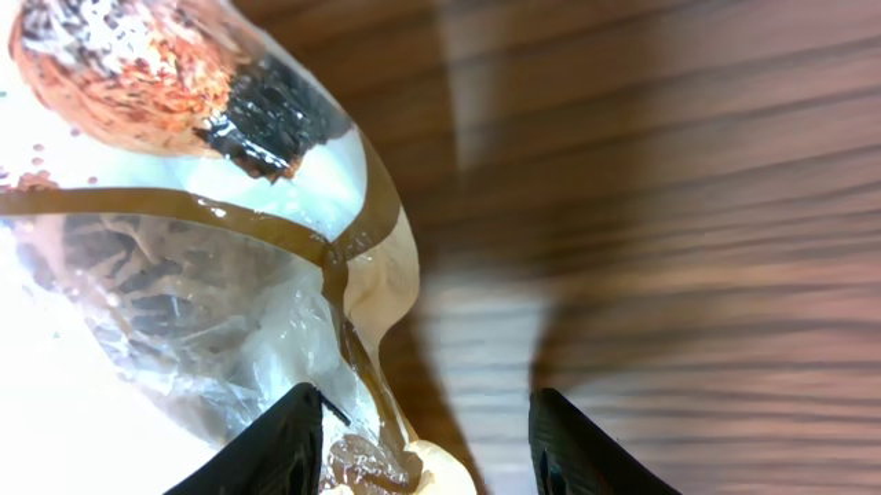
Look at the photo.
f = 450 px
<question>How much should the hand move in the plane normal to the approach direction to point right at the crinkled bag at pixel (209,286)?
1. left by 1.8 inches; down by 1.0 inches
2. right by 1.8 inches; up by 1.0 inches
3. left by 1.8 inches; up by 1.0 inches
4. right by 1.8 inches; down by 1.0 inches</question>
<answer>3. left by 1.8 inches; up by 1.0 inches</answer>
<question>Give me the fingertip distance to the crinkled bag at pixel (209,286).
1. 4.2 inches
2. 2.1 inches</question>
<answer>2. 2.1 inches</answer>
